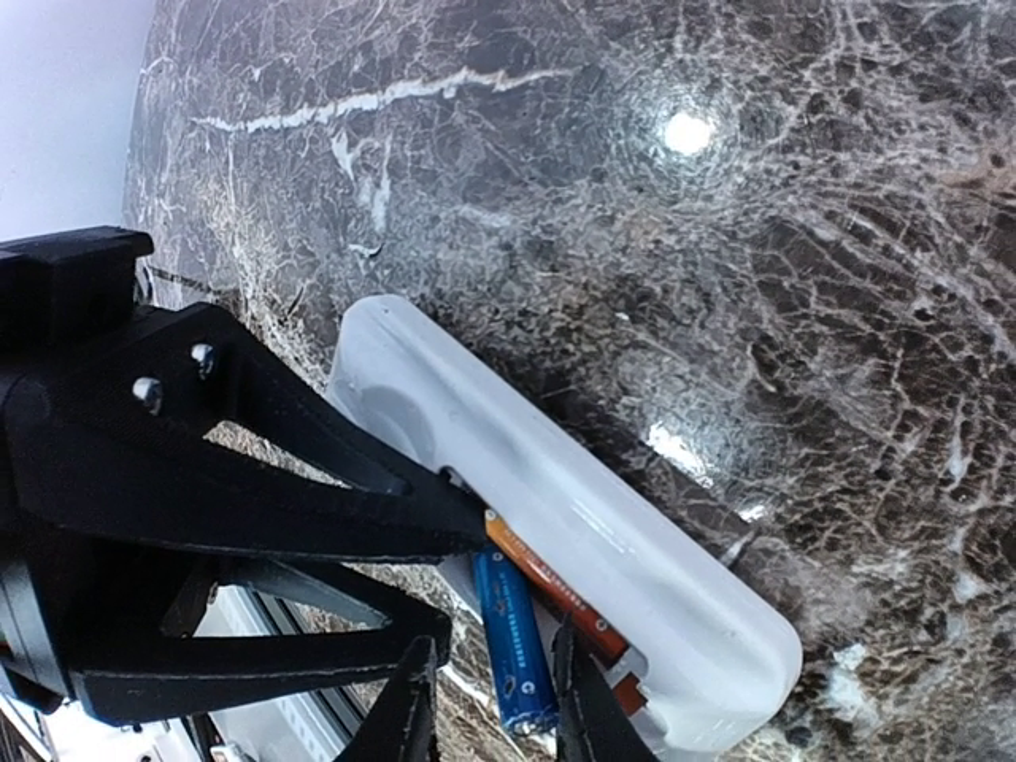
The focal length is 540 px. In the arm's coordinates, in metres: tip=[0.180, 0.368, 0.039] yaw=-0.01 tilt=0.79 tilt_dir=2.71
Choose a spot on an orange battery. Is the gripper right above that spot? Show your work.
Orange battery: pixel (556, 591)
Where the gripper would land: (495, 658)
Gap right in the image ≈ 0.006 m
Gap up in the image ≈ 0.014 m
Image right, in the arm's axes = (cos(yaw), sin(yaw)) = (cos(-0.01), sin(-0.01)) = (1.000, -0.010)
Image up, in the arm's axes = (-sin(yaw), cos(yaw)) = (0.010, 1.000)
Move = gap right · image right + gap up · image up = 0.006 · (1.000, -0.010) + 0.014 · (0.010, 1.000) = (0.006, 0.014) m
Target = tip + move = (0.180, 0.368) + (0.006, 0.014) = (0.186, 0.382) m
Length of the move = √(0.006² + 0.014²) = 0.015 m
Lined up (within 0.02 m)? 0.015 < 0.02, so yes
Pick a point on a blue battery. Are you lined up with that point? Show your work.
Blue battery: pixel (516, 650)
Where the gripper would land: (495, 658)
Gap right in the image ≈ 0.005 m
Gap up in the image ≈ 0.005 m
Image right, in the arm's axes = (cos(yaw), sin(yaw)) = (cos(-0.01), sin(-0.01)) = (1.000, -0.010)
Image up, in the arm's axes = (-sin(yaw), cos(yaw)) = (0.010, 1.000)
Move = gap right · image right + gap up · image up = 0.005 · (1.000, -0.010) + 0.005 · (0.010, 1.000) = (0.005, 0.005) m
Target = tip + move = (0.180, 0.368) + (0.005, 0.005) = (0.185, 0.373) m
Length of the move = √(0.005² + 0.005²) = 0.007 m
Lined up (within 0.02 m)? 0.007 < 0.02, so yes
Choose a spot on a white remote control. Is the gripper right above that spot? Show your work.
White remote control: pixel (635, 556)
Where the gripper would land: (495, 658)
Gap right in the image ≈ 0.021 m
Gap up in the image ≈ 0.024 m
Image right, in the arm's axes = (cos(yaw), sin(yaw)) = (cos(-0.01), sin(-0.01)) = (1.000, -0.010)
Image up, in the arm's axes = (-sin(yaw), cos(yaw)) = (0.010, 1.000)
Move = gap right · image right + gap up · image up = 0.021 · (1.000, -0.010) + 0.024 · (0.010, 1.000) = (0.021, 0.024) m
Target = tip + move = (0.180, 0.368) + (0.021, 0.024) = (0.201, 0.392) m
Length of the move = √(0.021² + 0.024²) = 0.032 m
Lined up (within 0.02 m)? 0.032 ≥ 0.02, so no
